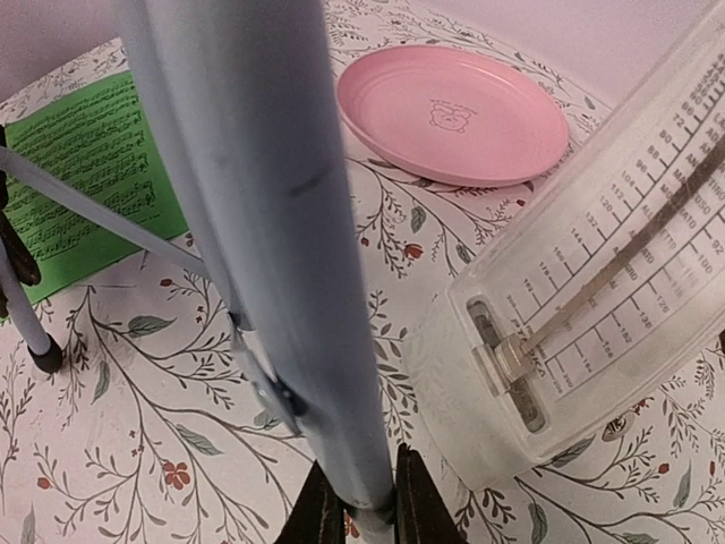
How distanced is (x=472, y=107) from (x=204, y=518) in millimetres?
362

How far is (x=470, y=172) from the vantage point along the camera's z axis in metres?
0.270

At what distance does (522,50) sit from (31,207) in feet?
1.884

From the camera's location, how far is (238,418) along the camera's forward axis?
0.179m

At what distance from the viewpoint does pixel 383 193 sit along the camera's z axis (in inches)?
10.37

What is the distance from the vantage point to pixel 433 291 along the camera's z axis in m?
0.223

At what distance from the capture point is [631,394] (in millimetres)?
87

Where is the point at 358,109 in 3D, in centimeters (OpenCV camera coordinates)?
(-0.5, -13.5, 30.5)

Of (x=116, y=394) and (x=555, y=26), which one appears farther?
(x=555, y=26)

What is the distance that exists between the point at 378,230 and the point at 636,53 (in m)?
0.380

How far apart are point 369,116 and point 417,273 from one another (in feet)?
0.498

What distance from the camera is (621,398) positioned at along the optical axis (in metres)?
0.090

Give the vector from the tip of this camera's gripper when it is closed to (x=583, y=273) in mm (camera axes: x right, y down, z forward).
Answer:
(61, -51, 4)

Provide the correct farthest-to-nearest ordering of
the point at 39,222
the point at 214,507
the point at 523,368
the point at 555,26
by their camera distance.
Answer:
1. the point at 555,26
2. the point at 39,222
3. the point at 214,507
4. the point at 523,368

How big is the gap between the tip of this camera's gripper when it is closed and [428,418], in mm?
91

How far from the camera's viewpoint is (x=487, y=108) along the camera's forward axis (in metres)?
0.320

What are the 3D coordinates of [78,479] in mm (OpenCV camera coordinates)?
(-156, 115, 149)

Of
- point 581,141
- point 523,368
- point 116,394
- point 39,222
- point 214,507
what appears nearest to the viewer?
point 523,368

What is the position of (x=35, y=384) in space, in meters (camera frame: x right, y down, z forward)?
(-0.206, 0.072, 0.173)

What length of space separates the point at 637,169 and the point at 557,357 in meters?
0.064

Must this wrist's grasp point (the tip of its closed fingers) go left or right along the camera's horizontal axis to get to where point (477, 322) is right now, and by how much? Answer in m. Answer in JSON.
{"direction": "right", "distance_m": 0.041}

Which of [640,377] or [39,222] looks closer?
[640,377]

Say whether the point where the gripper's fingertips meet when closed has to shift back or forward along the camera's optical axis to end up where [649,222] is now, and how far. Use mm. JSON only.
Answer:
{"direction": "back", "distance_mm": 19}

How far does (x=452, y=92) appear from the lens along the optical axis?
33.0cm

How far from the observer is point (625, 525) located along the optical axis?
147mm

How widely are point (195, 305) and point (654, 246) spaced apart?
0.218m
